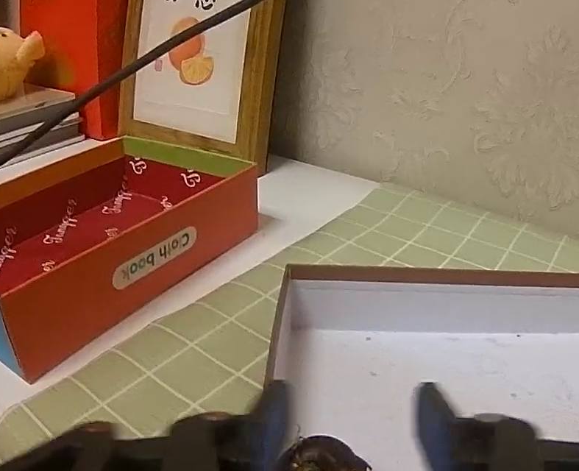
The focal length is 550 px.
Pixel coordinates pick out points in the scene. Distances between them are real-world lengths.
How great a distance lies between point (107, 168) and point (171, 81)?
175 millimetres

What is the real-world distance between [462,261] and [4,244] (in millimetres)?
386

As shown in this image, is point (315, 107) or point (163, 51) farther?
point (315, 107)

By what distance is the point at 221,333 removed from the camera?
0.339 metres

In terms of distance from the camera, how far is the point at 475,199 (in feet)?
1.736

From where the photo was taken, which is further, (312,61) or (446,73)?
(312,61)

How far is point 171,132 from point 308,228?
269 mm

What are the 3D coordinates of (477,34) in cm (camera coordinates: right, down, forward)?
(17.1, -19.1, 46.9)

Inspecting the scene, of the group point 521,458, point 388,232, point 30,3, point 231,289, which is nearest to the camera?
point 521,458

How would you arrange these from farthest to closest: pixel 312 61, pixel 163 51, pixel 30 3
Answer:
1. pixel 30 3
2. pixel 312 61
3. pixel 163 51

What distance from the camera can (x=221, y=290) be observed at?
0.383 m

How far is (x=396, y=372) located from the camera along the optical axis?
301 mm

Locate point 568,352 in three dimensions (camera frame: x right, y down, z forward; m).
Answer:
(0.174, 0.073, 0.307)

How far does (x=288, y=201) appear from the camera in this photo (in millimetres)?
528

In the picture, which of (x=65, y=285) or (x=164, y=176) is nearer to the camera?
(x=65, y=285)

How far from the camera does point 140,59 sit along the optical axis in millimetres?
340

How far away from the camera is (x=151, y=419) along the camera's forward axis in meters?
0.269

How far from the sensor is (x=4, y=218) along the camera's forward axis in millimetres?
432

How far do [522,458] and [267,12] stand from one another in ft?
1.706

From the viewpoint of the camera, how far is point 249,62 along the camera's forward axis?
0.552 metres

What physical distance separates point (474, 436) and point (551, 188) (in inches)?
17.19

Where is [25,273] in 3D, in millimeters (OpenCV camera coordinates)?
(-217, 28, 411)

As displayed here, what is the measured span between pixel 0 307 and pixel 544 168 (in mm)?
457
